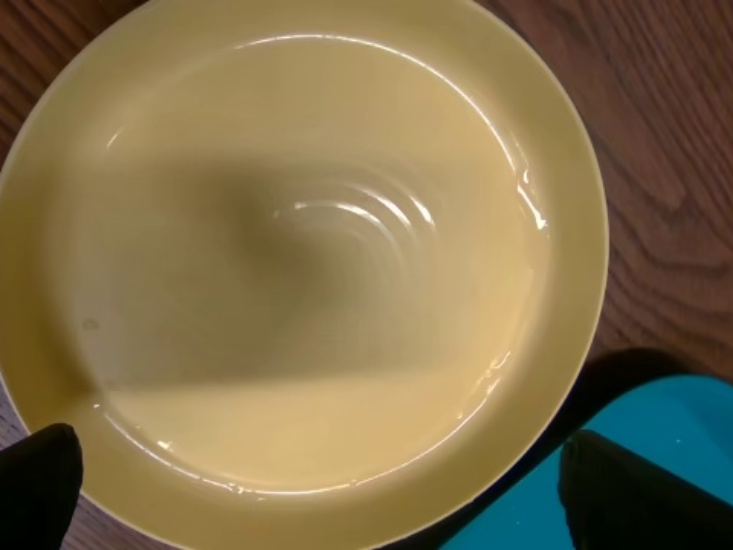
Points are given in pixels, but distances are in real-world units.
- Compute the norm of the vector from pixel (110, 286) to pixel (66, 286).
- 0.5 inches
- Compute the norm of the vector from pixel (31, 425) to pixel (242, 28).
[A] 5.1 inches
[B] 7.7 inches
- [A] 5.1 inches
- Compute the norm of the vector from pixel (413, 320) to pixel (307, 518).
[A] 3.3 inches
[B] 5.8 inches
- [A] 3.3 inches
- How far does the camera sit from pixel (413, 320)?
[A] 1.1 inches
[B] 7.2 inches
[C] 3.8 inches
[D] 2.1 inches
- [B] 7.2 inches
- Who is nearer to the camera, pixel (242, 28) or pixel (703, 115)?
[A] pixel (242, 28)
[B] pixel (703, 115)
- [A] pixel (242, 28)
